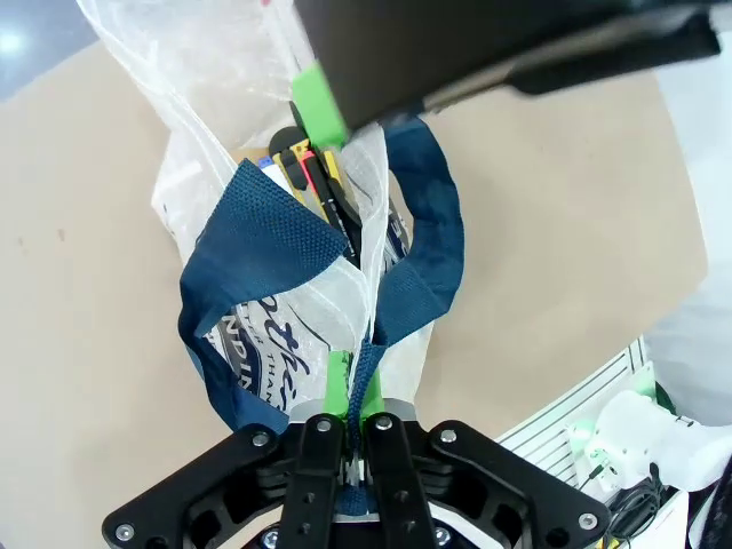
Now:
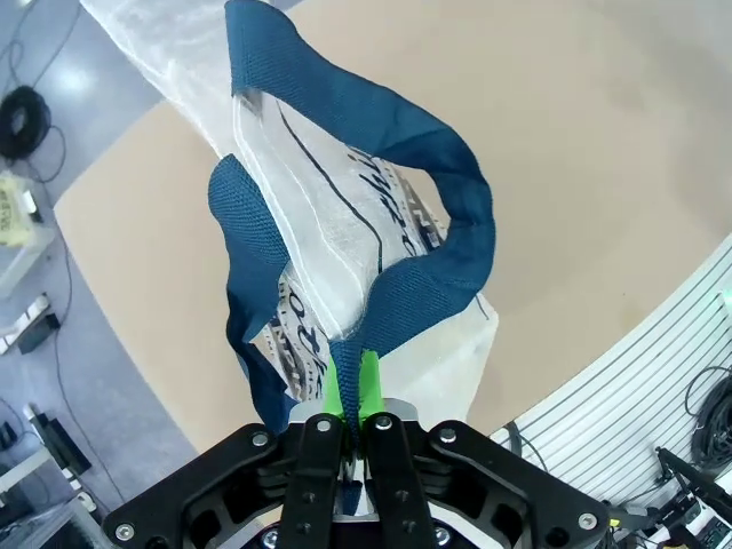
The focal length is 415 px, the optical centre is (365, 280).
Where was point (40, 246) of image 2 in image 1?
out of view
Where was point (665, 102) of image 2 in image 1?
[508, 217]
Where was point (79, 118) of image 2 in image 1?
out of view
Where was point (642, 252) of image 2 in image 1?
[426, 404]
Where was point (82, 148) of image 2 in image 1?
out of view
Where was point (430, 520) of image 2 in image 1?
on the gripper
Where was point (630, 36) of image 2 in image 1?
[482, 125]
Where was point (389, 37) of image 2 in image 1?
[151, 106]
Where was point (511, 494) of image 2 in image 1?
on the gripper
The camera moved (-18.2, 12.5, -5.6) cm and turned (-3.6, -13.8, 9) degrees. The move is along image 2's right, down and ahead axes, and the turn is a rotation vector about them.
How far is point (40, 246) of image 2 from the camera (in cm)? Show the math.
In image 1: out of view, so can't triangulate
Estimated depth: about 131.7 cm
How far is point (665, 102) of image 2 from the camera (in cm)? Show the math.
In image 1: (508, 217)
Lens distortion: too large to triangulate
Estimated depth: about 43.7 cm
